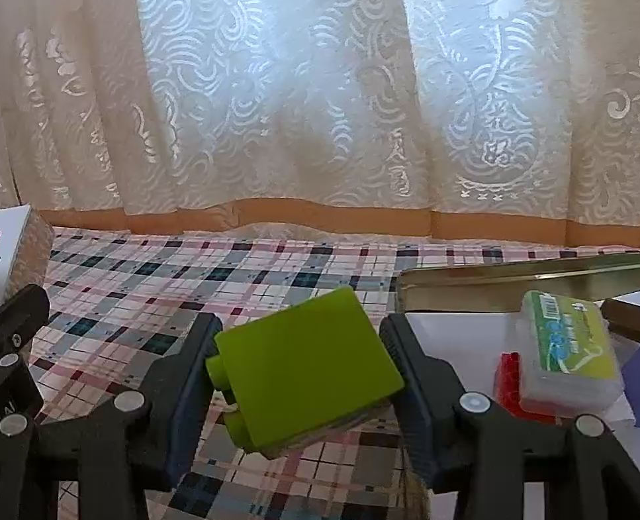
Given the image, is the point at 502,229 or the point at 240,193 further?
the point at 240,193

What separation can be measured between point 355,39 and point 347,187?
14.7cm

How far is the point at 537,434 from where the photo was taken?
0.072 meters

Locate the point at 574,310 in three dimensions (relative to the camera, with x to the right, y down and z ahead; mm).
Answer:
(145, 32, 199)

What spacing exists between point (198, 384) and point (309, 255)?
0.315 meters

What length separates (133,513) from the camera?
51 millimetres

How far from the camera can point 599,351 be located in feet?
0.549

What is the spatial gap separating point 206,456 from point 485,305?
208 millimetres

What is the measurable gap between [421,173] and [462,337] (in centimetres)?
18.1

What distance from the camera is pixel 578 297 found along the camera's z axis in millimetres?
268

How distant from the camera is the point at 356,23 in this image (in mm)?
306

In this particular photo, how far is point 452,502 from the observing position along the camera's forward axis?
15.9cm

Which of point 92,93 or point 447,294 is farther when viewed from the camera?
point 92,93

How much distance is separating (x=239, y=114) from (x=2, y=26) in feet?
1.279

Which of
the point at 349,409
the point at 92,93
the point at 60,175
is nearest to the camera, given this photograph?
the point at 349,409

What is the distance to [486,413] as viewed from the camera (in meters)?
0.075

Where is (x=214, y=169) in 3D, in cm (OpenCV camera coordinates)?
(-11.5, -9.8, 42.8)

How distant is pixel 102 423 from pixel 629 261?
34.7cm

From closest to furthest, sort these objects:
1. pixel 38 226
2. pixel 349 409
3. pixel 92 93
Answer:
1. pixel 349 409
2. pixel 38 226
3. pixel 92 93

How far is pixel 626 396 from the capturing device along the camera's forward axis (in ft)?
0.564

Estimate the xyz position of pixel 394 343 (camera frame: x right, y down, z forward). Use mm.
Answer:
(19, 22, 103)

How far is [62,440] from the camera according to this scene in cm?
6.5
